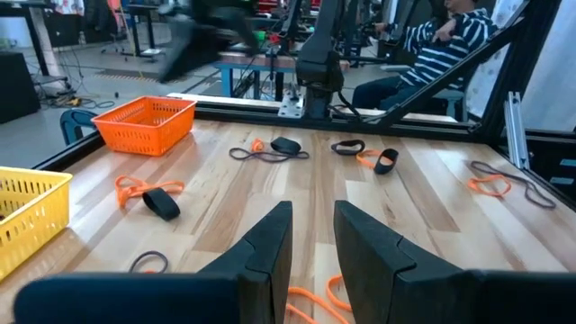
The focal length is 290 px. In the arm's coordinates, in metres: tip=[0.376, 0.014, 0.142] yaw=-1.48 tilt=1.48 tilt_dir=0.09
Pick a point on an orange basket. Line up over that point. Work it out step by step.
Orange basket: pixel (130, 131)
Spot straight below the gripper: below the picture
Gap right in the picture ≈ -0.255 m
Gap up in the picture ≈ 0.335 m
Picture right, in the arm's axes = (cos(yaw), sin(yaw)) = (cos(-1.48), sin(-1.48)) = (0.091, -0.996)
Picture up, in the arm's axes = (-sin(yaw), cos(yaw)) = (0.996, 0.091)
Move = gap right × picture right + gap up × picture up = -0.255 × (0.091, -0.996) + 0.335 × (0.996, 0.091) = (0.310, 0.284) m
Target = tip + move = (0.376, 0.014) + (0.310, 0.284) = (0.686, 0.298) m
Distance to move = √(0.310² + 0.284²) = 0.420 m
Lined up before the move (within 0.02 m)? 0.420 ≥ 0.02, so no
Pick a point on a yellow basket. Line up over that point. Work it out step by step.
Yellow basket: pixel (34, 210)
Spot straight below the gripper: below the picture
Gap right in the picture ≈ -0.239 m
Gap up in the picture ≈ 0.128 m
Picture right, in the arm's axes = (cos(yaw), sin(yaw)) = (cos(-1.48), sin(-1.48)) = (0.091, -0.996)
Picture up, in the arm's axes = (-sin(yaw), cos(yaw)) = (0.996, 0.091)
Move = gap right × picture right + gap up × picture up = -0.239 × (0.091, -0.996) + 0.128 × (0.996, 0.091) = (0.106, 0.250) m
Target = tip + move = (0.376, 0.014) + (0.106, 0.250) = (0.482, 0.264) m
Distance to move = √(0.106² + 0.250²) = 0.272 m
Lined up before the move (within 0.02 m)? 0.272 ≥ 0.02, so no
